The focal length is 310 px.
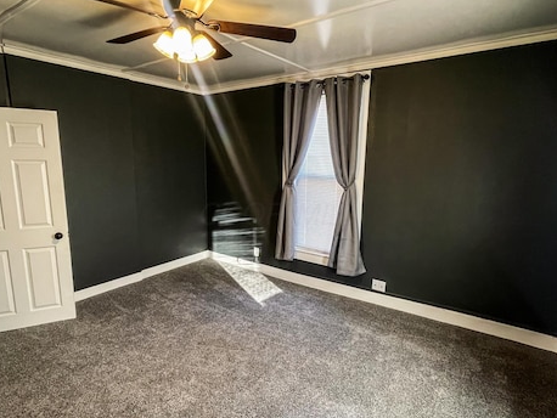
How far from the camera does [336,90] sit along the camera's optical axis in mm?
3253

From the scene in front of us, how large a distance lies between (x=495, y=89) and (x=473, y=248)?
52.9 inches

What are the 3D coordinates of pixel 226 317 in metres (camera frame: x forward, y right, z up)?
(3.03, -0.50, -1.06)

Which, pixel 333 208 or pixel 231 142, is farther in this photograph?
pixel 231 142

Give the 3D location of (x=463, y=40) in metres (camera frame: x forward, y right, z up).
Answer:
(2.54, 1.48, 1.34)

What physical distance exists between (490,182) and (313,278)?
6.77 ft

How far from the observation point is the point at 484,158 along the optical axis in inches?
105

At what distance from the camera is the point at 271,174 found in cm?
401

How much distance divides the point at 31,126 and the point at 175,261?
2311mm

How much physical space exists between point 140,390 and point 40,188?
200 centimetres

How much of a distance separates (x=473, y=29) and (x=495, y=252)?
1.78 metres

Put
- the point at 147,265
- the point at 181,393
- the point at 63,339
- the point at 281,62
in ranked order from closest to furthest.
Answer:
the point at 181,393 → the point at 63,339 → the point at 281,62 → the point at 147,265

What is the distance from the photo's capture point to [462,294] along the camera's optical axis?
287 cm

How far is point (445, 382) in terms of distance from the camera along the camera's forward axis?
2.17 metres

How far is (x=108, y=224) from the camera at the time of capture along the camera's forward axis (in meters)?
3.60

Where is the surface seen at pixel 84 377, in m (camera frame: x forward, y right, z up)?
(2.17, -1.35, -1.18)

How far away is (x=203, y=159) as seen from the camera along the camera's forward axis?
15.1 ft

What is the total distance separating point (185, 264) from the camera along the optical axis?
4.51m

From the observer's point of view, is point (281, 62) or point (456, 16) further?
point (281, 62)

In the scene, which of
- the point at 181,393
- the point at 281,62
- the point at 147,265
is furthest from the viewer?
the point at 147,265

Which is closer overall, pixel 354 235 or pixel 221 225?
pixel 354 235

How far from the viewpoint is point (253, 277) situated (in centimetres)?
408

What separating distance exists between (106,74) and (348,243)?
10.5ft
